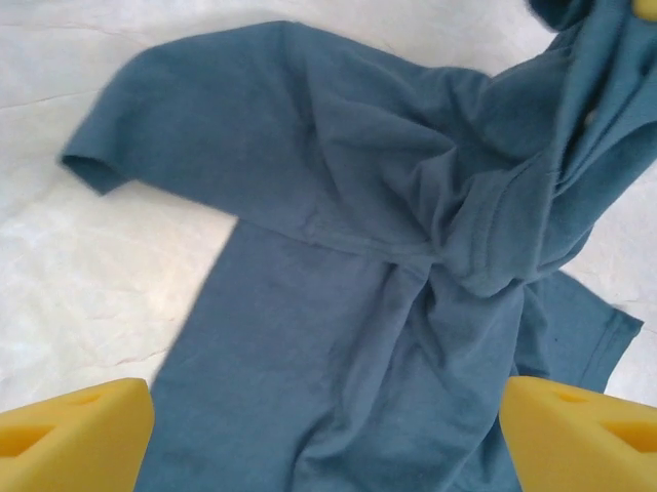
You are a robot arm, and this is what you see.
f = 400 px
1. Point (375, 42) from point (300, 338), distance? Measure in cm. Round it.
22 cm
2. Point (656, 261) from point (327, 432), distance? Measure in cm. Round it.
31 cm
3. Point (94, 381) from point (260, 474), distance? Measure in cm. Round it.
11 cm
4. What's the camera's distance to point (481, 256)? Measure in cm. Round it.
19 cm
